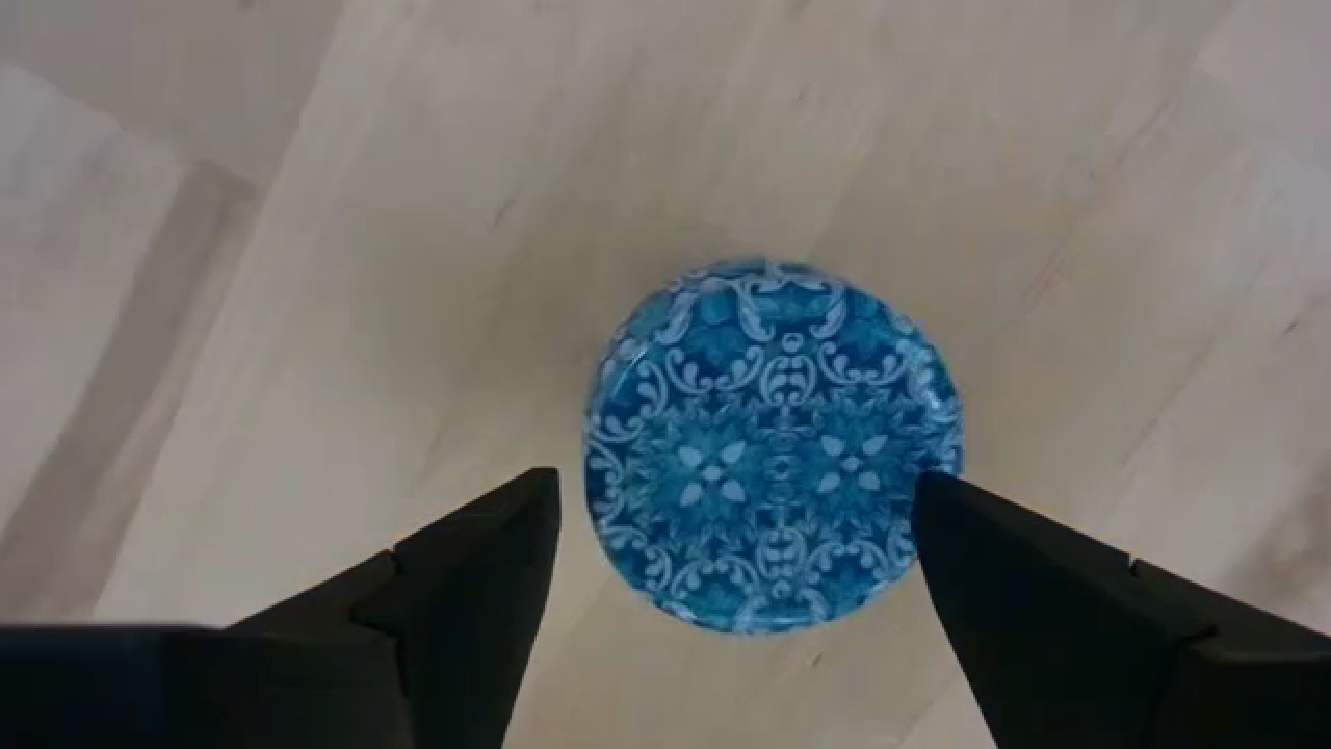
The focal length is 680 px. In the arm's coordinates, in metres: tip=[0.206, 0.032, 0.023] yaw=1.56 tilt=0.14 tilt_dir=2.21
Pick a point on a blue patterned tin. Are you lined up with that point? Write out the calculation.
Blue patterned tin: pixel (772, 446)
Where the gripper would land: (734, 498)
Offset right in the picture ≈ 0.006 m
Offset up in the picture ≈ 0.009 m
Picture right, in the arm's axes = (cos(yaw), sin(yaw)) = (cos(1.56), sin(1.56)) = (0.011, 1.000)
Picture up, in the arm's axes = (-sin(yaw), cos(yaw)) = (-1.000, 0.011)
Move = offset right · picture right + offset up · picture up = 0.006 · (0.011, 1.000) + 0.009 · (-1.000, 0.011) = (-0.009, 0.006) m
Goal = tip + move = (0.206, 0.032) + (-0.009, 0.006) = (0.197, 0.038) m
Distance to move = √((-0.009)² + 0.006²) = 0.011 m
Lined up (within 0.02 m)? 0.011 < 0.02, so yes
